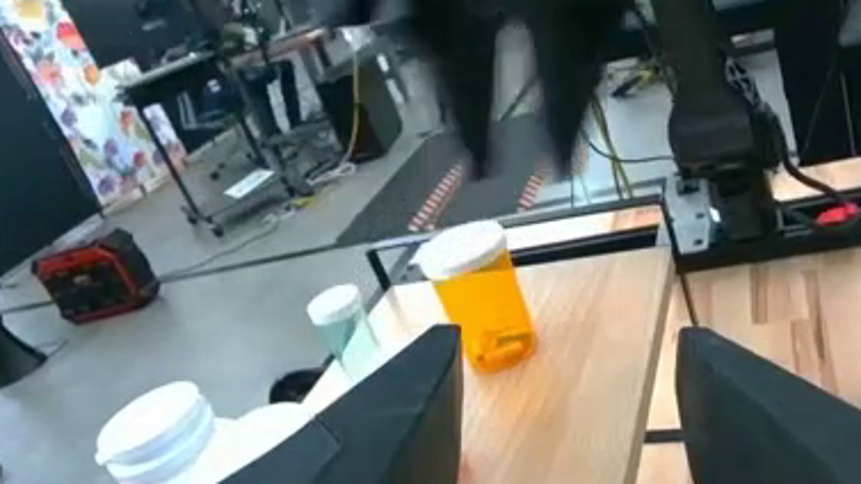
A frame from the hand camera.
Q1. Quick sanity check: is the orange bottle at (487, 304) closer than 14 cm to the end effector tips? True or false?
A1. False

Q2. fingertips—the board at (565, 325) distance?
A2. 29 cm

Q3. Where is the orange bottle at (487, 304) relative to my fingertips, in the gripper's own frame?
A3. Left 2 cm, down 10 cm, forward 23 cm

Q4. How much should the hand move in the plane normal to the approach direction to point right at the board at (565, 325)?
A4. Right 2 cm, down 13 cm

